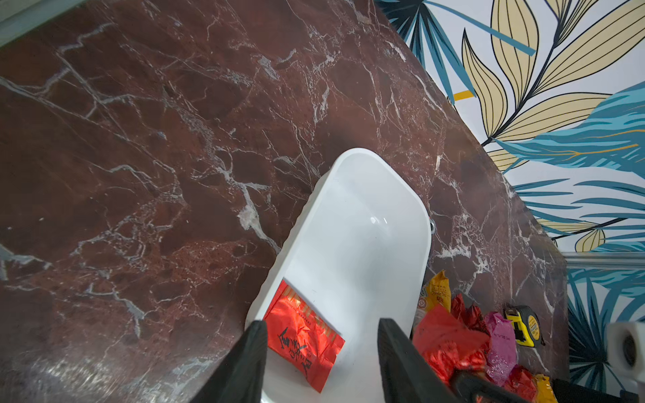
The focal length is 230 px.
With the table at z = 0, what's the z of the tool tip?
159 mm
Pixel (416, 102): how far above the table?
0 mm
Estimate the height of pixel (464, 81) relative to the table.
33 mm
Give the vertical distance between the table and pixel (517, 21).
142 mm
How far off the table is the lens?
249 mm
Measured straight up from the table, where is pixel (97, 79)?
0 mm
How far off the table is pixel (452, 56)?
40 mm
